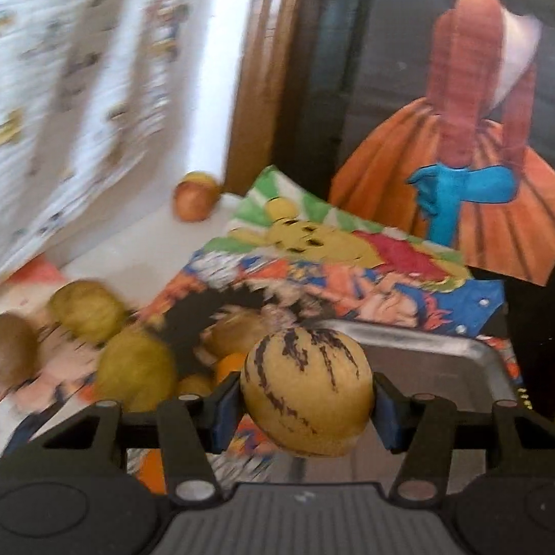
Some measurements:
Which of the yellow fruit at [137, 375] or the striped pale melon would a right-to-left scan of the image pass over second?
=> the yellow fruit
If this camera image were flipped horizontally twice, which side of the striped pale melon would the kiwi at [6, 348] be on: left or right?
=> left
Seen through the front of a slide of this image, which side holds the kiwi, left or right?
=> left
Would the kiwi need a longer hook than the striped pale melon to pull it in to the camera?
=> yes
